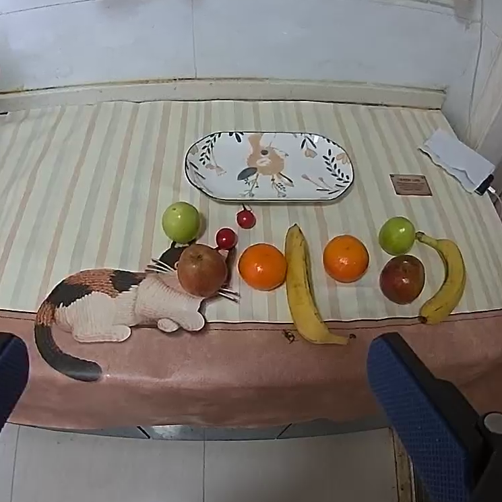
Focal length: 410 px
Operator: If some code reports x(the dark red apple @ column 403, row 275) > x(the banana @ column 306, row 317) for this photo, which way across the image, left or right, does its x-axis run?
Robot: Right.
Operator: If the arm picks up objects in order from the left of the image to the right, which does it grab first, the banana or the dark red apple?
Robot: The banana.
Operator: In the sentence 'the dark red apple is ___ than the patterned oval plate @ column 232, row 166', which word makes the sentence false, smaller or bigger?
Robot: Bigger.
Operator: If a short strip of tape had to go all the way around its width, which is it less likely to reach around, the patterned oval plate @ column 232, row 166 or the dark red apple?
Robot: The patterned oval plate.
